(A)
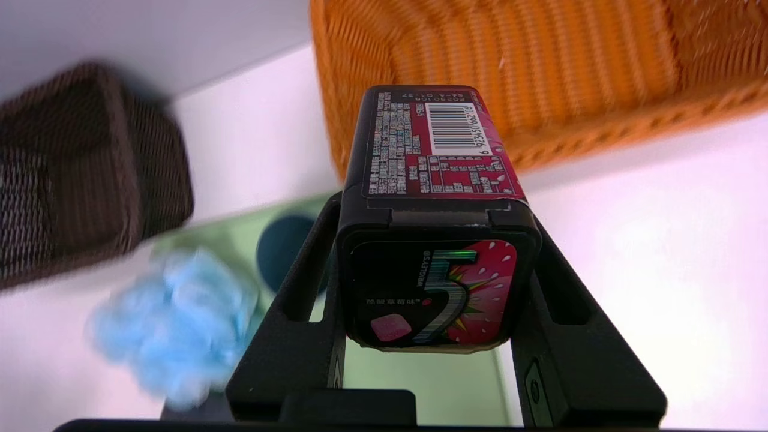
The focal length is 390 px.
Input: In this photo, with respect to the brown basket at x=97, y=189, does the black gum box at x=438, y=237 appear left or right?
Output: right
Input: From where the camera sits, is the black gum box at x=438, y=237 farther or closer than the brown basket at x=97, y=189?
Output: closer
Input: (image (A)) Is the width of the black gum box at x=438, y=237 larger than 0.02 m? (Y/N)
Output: Y
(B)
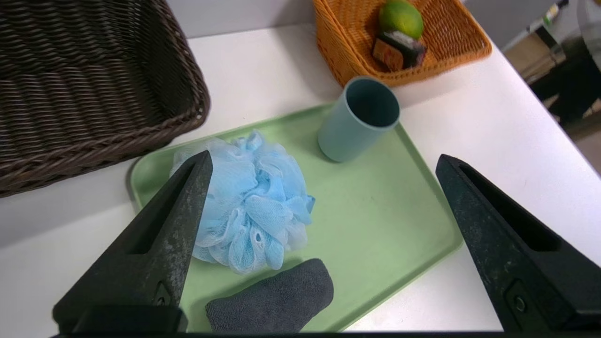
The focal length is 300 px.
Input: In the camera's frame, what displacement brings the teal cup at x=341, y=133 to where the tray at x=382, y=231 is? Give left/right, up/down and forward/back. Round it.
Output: right 0.06 m / down 0.13 m / forward 0.04 m
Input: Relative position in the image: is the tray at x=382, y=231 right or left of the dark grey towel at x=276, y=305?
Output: right
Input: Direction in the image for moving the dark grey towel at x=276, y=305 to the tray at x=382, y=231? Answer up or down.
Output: up
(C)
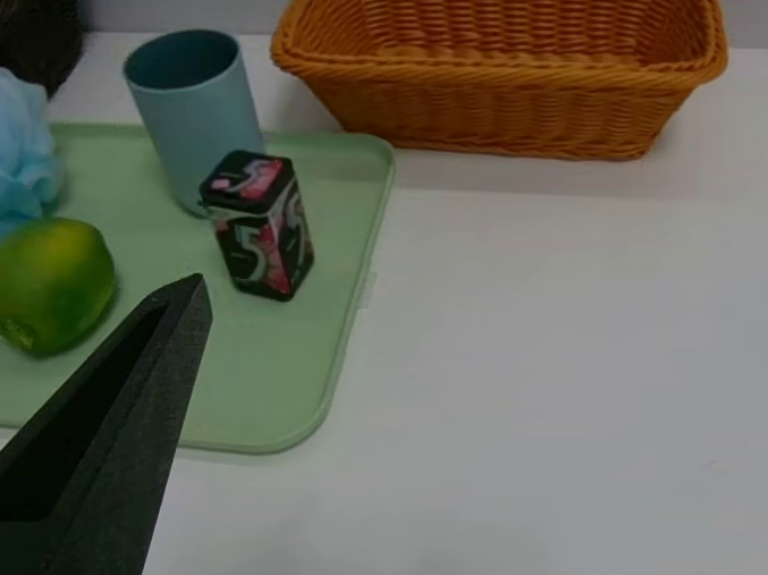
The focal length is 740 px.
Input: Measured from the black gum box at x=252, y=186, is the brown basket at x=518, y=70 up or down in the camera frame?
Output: up
